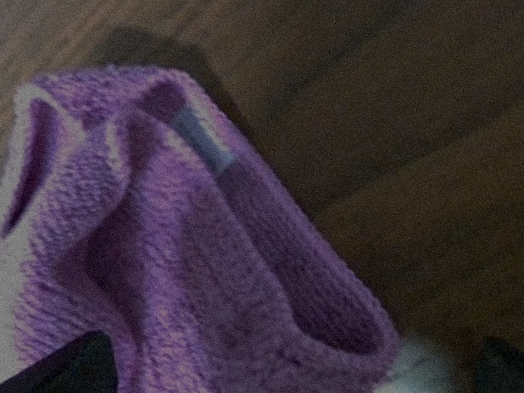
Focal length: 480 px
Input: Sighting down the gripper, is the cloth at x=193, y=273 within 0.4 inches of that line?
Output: No.
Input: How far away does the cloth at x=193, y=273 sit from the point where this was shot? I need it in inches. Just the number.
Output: 4.2
